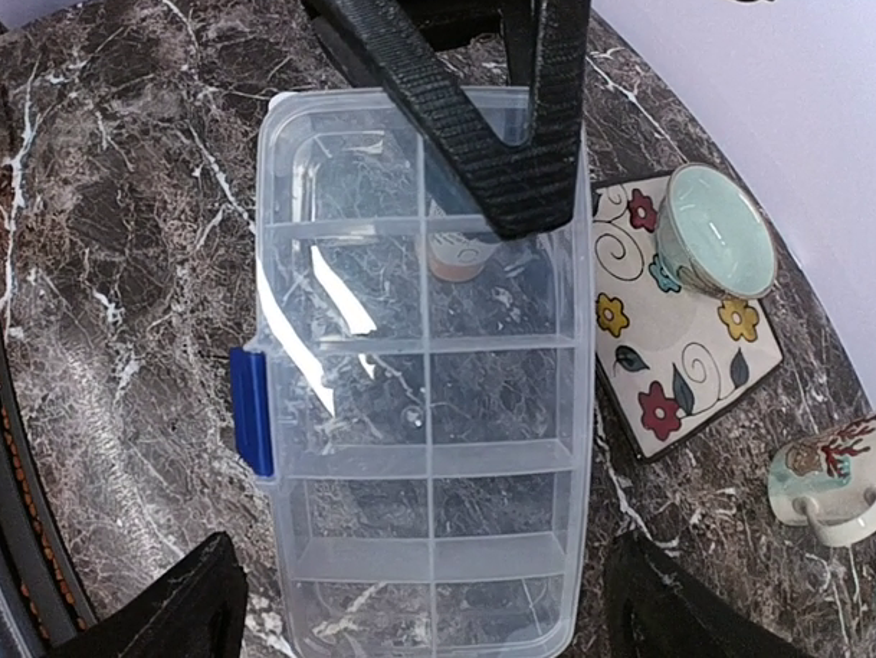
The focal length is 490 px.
[request] Aligning with the blue latch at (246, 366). Lateral correction? Vertical correction?
[reply] left 35 mm, then up 39 mm
[request] Which way should I jog the tool to line it up with the flowered plate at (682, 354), left or right?
[reply] right
[request] I need to line up with the white mug at (832, 484). How far sideways?
[reply] right 304 mm
[request] Which direction and how far sideways to align the fingertips with the teal bowl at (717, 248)?
[reply] right 244 mm
[request] Looking at this photo, what's the depth of the white mug at (832, 484)?
[reply] 265 mm
